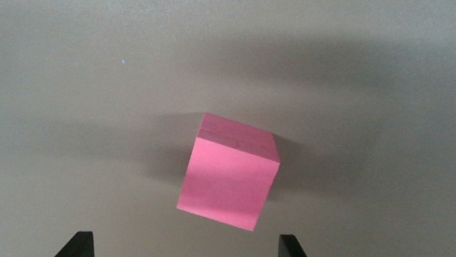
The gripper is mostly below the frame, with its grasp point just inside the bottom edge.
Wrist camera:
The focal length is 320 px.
The forward distance from the fingertips along the gripper's axis to the pink block is 6 cm.
Per the wrist feed, pointing the jaws at the pink block needs a move up.
Measured sideways from the fingers, the position of the pink block is 3 cm right.
